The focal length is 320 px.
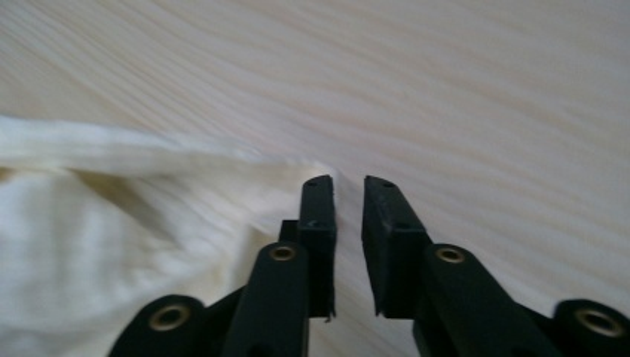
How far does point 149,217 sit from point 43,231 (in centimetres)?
3.8

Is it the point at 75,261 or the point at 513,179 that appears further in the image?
the point at 513,179

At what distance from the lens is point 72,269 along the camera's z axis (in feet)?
0.396

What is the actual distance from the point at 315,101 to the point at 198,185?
7.9cm

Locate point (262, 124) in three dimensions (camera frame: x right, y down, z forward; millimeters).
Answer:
(-28, -29, 175)

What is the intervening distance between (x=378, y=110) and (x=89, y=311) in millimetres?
156

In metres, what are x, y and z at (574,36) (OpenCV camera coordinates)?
(0.169, -0.092, 0.208)

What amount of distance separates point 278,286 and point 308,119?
12.7cm

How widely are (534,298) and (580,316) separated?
0.090 meters

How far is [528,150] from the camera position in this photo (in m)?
0.165

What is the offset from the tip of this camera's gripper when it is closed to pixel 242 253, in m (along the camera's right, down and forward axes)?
(-0.037, 0.023, 0.015)

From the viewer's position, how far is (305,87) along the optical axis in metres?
0.189

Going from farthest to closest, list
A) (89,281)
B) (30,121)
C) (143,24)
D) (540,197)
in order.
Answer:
(143,24), (30,121), (540,197), (89,281)

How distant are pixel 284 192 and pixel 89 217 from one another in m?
0.083

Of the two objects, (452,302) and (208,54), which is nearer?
(452,302)

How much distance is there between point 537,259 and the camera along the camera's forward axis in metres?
0.138

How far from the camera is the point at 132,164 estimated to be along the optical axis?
15.4 cm

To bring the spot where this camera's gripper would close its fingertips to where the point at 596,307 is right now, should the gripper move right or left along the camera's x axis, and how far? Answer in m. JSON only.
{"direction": "right", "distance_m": 0.041}

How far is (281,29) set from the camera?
0.706 feet

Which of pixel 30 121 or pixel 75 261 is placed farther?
pixel 30 121

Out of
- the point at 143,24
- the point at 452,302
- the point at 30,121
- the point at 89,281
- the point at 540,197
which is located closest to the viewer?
the point at 452,302

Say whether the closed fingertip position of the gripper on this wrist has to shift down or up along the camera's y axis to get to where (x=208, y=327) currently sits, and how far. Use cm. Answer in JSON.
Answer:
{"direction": "down", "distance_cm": 2.0}

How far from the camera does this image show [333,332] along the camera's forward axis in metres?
0.125

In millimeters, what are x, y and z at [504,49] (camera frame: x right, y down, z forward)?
(120, -81, 203)

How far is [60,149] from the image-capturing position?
0.156 metres

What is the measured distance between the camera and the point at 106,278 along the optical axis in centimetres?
12.0

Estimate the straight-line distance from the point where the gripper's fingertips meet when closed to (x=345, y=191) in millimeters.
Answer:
43
